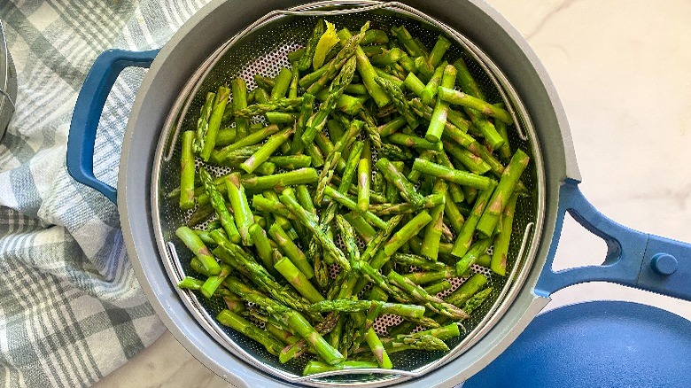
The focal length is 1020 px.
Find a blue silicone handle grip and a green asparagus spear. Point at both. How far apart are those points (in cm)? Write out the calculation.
Blue silicone handle grip: at (94, 112), depth: about 60.1 cm
Green asparagus spear: at (367, 306), depth: about 61.8 cm
Offset across the image: about 19.8 cm
Depth offset = 61.8 - 60.1 = 1.7 cm
Total distance = sqrt(offset across the image^2 + depth offset^2) = sqrt(19.8^2 + 1.7^2) = 19.9 cm
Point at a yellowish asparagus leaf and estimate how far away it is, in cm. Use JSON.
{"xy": [324, 45], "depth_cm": 62.7}
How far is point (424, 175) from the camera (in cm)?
64.1
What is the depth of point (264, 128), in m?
0.649
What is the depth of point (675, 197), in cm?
72.6
